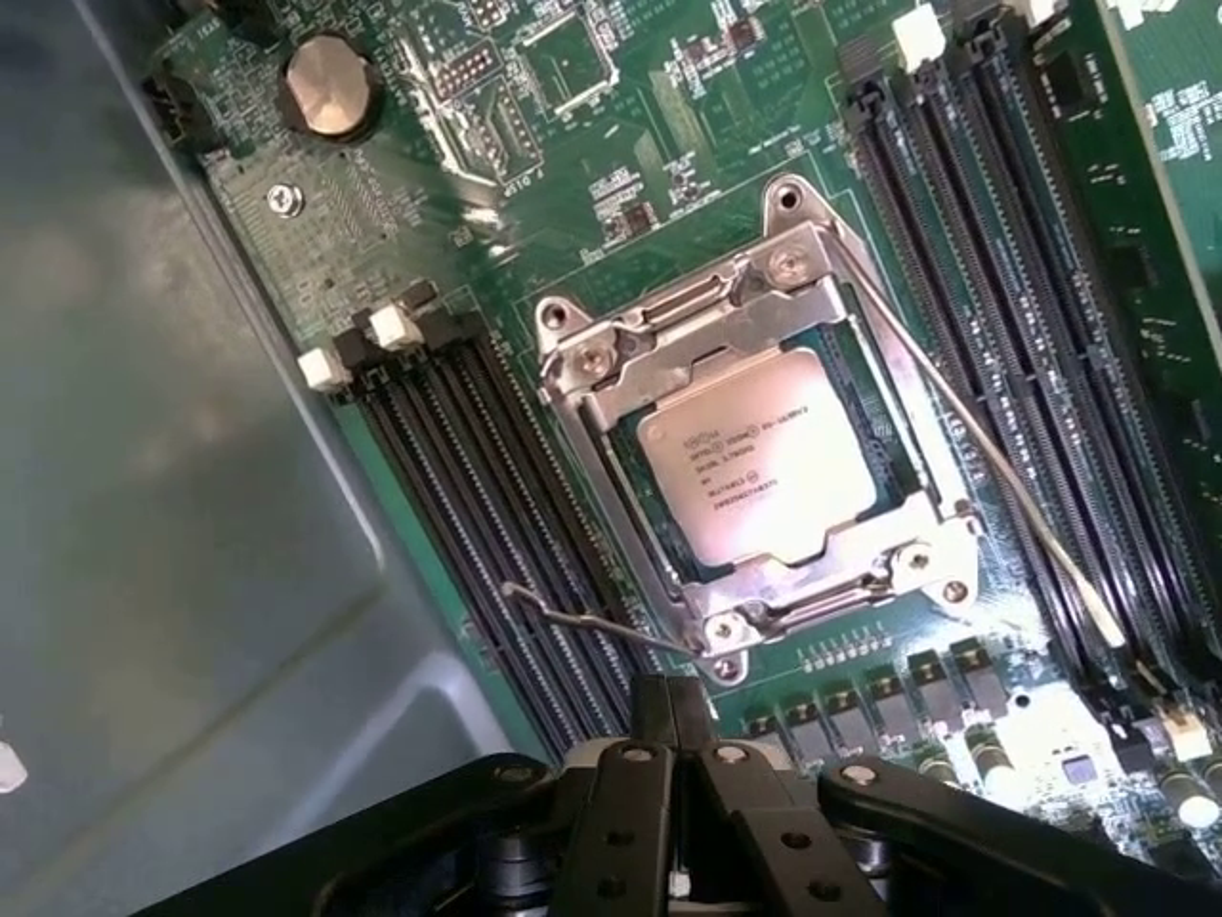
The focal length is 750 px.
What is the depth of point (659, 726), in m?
0.122
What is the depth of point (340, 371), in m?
0.169
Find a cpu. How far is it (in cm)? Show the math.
Pixel: (764, 478)
Edges: (715, 376), (805, 555)
Span in pixels = sqrt((805 - 715)^2 + (555 - 376)^2) = 200 px
Actual span ≈ 4.5 cm
Distance = focal length * actual span / span in pixels = 750 * 4.5 / 200 = 16.9 cm
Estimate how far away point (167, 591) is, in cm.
12.9
